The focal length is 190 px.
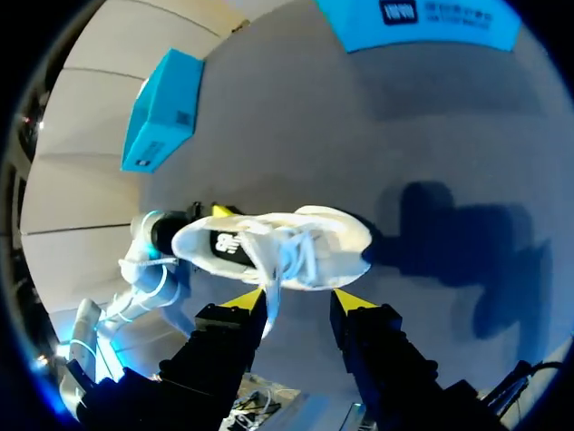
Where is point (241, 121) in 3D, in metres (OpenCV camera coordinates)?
(-0.091, -0.184, 0.334)

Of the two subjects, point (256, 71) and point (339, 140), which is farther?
point (256, 71)

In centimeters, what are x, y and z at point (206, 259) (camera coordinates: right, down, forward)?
(-13.4, 7.2, 29.1)

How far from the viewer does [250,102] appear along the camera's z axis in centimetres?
32.2

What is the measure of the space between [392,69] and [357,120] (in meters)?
0.108

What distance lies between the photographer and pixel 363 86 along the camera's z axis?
0.697 ft

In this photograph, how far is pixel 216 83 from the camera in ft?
1.273

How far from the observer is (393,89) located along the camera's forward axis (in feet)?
0.625

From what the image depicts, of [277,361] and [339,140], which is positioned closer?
[339,140]

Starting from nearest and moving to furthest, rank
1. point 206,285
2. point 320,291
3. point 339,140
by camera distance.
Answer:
point 339,140, point 320,291, point 206,285

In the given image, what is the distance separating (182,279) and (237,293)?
0.818ft

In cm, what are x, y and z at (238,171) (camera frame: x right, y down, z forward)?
(-8.9, -8.2, 33.9)

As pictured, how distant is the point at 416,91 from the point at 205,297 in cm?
59.7

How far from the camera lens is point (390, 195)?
20.9 centimetres

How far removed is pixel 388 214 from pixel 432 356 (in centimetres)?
24.1

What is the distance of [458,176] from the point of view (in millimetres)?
159

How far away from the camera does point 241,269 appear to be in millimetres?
267

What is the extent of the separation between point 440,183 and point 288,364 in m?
0.409

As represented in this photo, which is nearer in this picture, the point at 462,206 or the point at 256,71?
the point at 462,206

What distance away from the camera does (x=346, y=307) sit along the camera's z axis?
0.092 metres

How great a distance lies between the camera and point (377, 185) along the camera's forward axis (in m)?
0.217

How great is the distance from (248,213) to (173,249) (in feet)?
0.466

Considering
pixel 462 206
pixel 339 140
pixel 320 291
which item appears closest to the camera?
pixel 462 206
